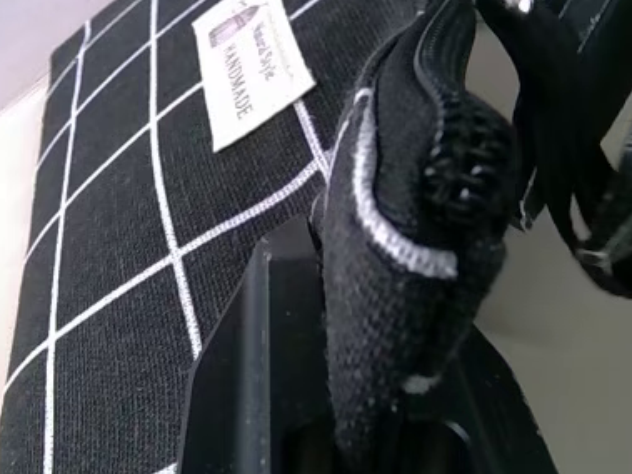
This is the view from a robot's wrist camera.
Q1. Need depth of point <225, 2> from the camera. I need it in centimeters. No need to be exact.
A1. 16 cm.

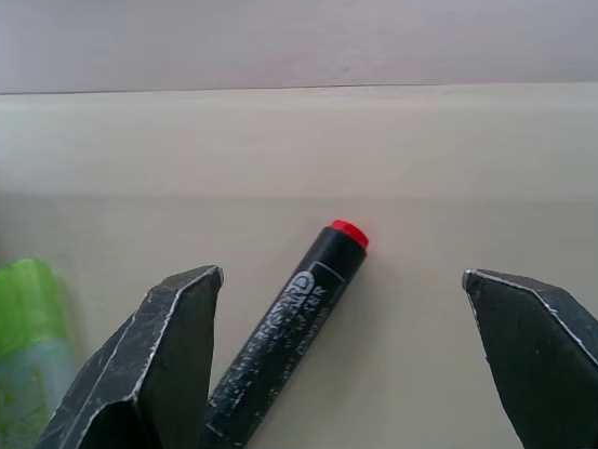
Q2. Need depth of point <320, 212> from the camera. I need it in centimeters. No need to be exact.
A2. 15 cm.

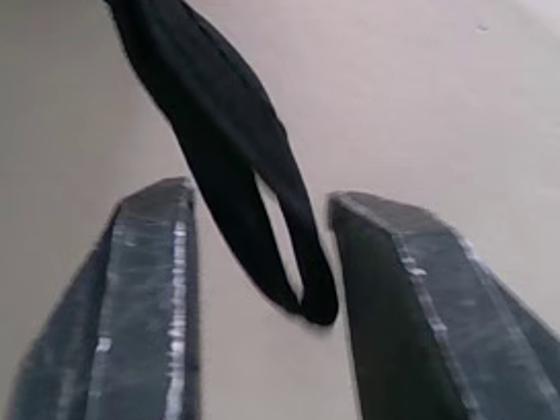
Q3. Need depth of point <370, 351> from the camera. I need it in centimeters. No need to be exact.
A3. 8 cm.

